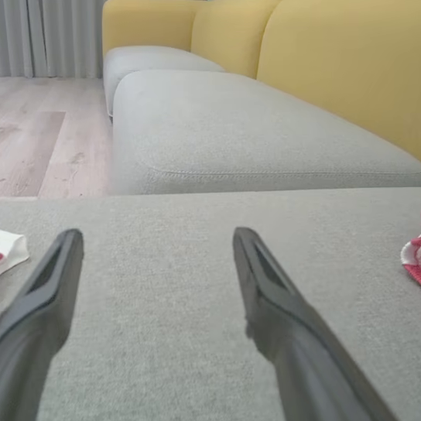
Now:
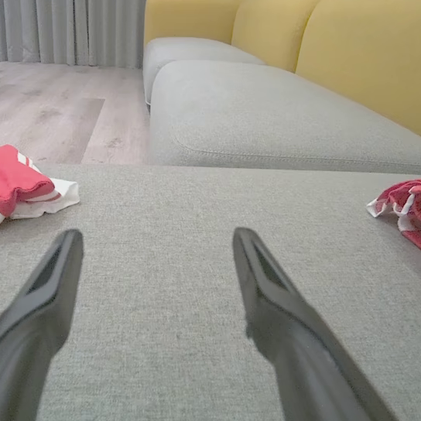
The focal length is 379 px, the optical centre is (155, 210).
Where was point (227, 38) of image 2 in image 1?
[186, 45]
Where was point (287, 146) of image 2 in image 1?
[258, 162]
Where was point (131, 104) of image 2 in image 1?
[93, 116]
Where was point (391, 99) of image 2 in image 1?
[355, 103]
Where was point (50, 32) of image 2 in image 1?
[5, 44]
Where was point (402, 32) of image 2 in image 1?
[361, 36]
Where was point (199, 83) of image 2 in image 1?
[161, 96]
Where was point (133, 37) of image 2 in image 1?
[92, 47]
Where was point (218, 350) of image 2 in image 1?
out of view
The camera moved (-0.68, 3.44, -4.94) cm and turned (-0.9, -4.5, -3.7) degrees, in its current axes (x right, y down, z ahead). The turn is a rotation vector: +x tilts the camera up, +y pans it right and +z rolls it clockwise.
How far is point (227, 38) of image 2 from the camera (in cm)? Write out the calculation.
Match in image 1: (186, 45)
Lens distortion: small
With the camera's turn undone = (186, 45) rotated by (0.9, 4.5, 3.7) degrees = (228, 39)
Shift in x = 228 - 227 = 1 px, too small to triangulate
Depth: about 267.9 cm
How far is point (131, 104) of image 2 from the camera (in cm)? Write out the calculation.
Match in image 1: (93, 116)
Lens distortion: small
With the camera's turn undone = (93, 116) rotated by (0.9, 4.5, 3.7) degrees = (129, 108)
Shift in y = 108 - 104 = 4 px, too small to triangulate
Depth: about 229.6 cm
